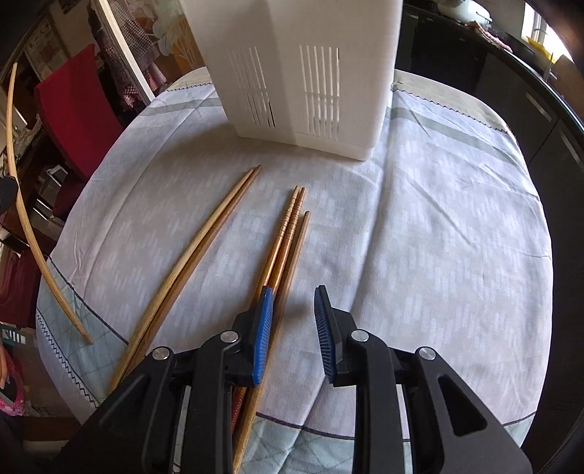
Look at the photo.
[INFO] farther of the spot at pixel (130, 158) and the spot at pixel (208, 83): the spot at pixel (208, 83)
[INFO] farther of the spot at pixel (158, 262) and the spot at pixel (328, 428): the spot at pixel (158, 262)
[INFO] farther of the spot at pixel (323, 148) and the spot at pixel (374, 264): the spot at pixel (323, 148)
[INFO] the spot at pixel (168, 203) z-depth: 18 cm
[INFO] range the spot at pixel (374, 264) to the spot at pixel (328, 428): 11 cm
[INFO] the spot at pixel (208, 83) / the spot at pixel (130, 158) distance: 17 cm
